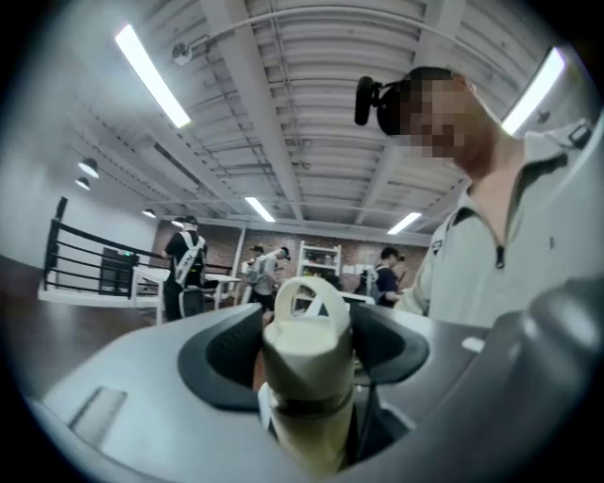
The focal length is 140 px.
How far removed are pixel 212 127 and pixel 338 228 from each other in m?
3.683

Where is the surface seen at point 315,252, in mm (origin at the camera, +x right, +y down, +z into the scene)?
(328, 428, 3557)

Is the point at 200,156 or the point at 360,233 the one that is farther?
the point at 360,233

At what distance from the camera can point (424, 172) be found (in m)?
1.809

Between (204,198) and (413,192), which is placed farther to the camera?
(204,198)

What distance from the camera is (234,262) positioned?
403.5cm

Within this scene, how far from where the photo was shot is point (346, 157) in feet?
6.401

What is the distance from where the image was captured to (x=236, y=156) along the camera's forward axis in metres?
2.175

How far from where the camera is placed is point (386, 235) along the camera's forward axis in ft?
12.568

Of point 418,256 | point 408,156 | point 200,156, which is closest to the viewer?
point 408,156

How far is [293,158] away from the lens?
213.3cm

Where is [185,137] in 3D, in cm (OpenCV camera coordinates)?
(-198.3, -166.5, 169.7)

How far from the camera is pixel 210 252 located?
13.837ft

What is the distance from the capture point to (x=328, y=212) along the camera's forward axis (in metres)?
3.703

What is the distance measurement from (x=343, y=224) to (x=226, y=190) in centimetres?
311.0

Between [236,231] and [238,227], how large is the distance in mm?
137

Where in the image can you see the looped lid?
[307, 322]

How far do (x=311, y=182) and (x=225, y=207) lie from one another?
286.6 cm
